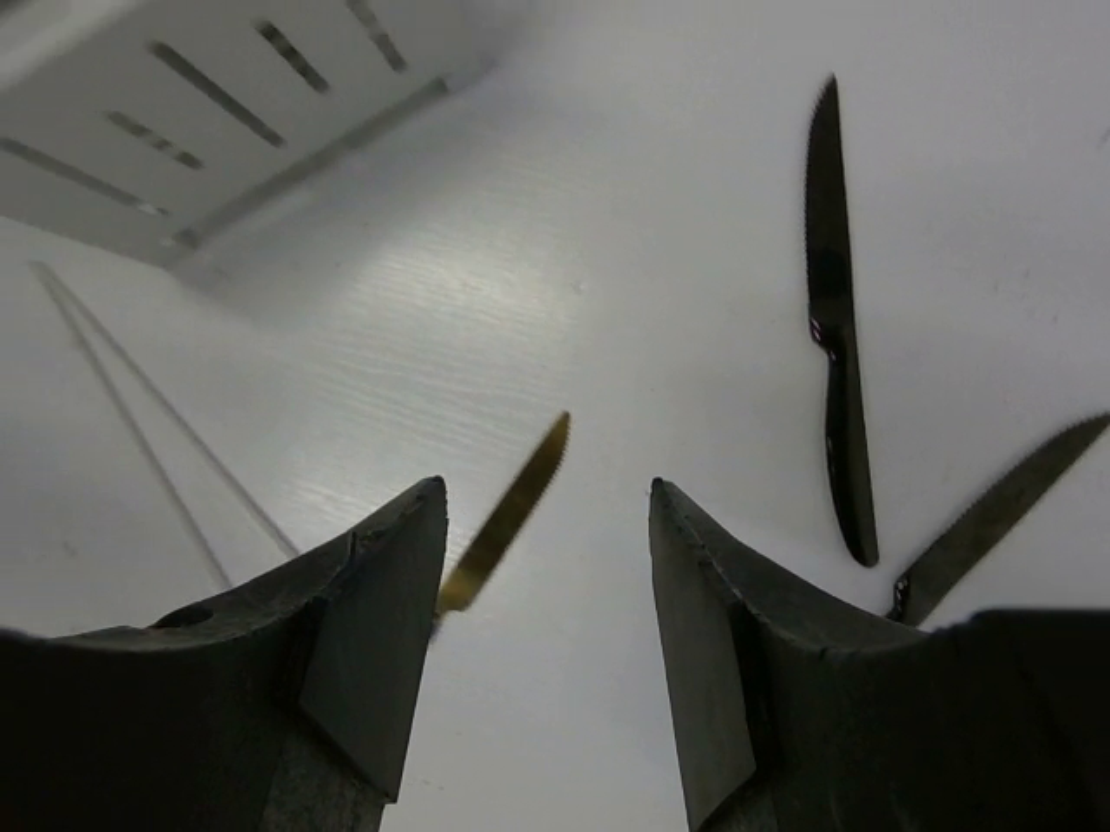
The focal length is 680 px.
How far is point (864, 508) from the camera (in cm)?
29.5
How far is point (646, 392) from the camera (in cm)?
31.0
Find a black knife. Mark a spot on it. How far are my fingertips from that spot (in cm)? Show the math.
Where the fingertips would meet: pixel (544, 497), depth ≈ 14.9 cm
Black knife: pixel (826, 200), depth ≈ 29.9 cm
Forward = object depth − fingertip depth = 29.9 − 14.9 = 15.0 cm
Right of the fingertips ≈ 11.9 cm
Down from the fingertips ≈ -11.2 cm
Distance = √(forward² + right² + down²) = √(15.0² + 11.9² + (-11.2)²) = 22.2 cm
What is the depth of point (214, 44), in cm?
23.0
